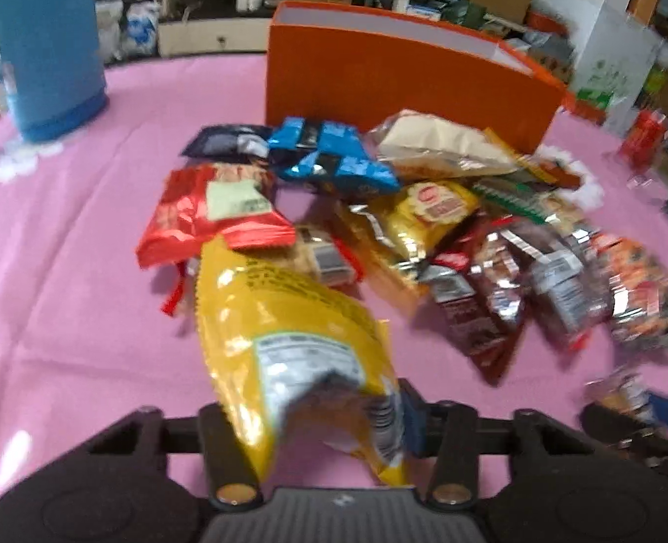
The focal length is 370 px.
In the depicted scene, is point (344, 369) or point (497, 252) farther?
point (497, 252)

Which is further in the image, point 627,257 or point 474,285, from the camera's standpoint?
point 627,257

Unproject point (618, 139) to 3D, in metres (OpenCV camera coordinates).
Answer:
(0.584, -0.288, 0.557)

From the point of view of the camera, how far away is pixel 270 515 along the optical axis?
5.2cm

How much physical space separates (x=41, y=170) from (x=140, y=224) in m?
0.170

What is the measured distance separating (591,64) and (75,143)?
6.879 feet

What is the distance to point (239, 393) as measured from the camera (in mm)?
88

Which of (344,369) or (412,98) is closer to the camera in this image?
(344,369)

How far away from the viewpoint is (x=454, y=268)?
17.0 centimetres

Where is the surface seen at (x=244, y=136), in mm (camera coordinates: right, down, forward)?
(-70, -106, 270)

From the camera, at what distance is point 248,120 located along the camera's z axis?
13.10 inches

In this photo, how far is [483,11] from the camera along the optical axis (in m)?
1.171

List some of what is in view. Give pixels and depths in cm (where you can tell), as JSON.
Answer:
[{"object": "pink table", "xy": [38, 274], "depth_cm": 19.0}, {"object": "yellow snack bag", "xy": [275, 325], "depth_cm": 10.2}, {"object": "red can", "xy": [643, 134], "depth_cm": 40.6}, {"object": "tall blue jug", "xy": [49, 53]}]

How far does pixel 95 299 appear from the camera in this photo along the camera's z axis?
18.5 centimetres

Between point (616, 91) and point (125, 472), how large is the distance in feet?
7.682

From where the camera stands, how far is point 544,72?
0.308m

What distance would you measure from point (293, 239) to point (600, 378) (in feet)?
0.705

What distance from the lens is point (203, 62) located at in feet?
1.462
